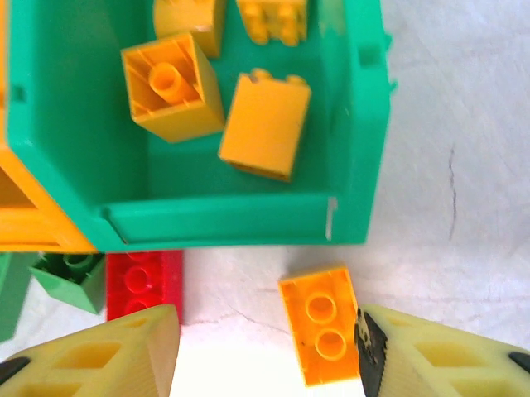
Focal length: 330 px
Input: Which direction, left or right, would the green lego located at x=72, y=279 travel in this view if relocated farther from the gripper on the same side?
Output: left
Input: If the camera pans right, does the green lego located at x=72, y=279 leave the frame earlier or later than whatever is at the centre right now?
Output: earlier
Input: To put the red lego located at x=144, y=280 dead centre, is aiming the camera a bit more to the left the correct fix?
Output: yes
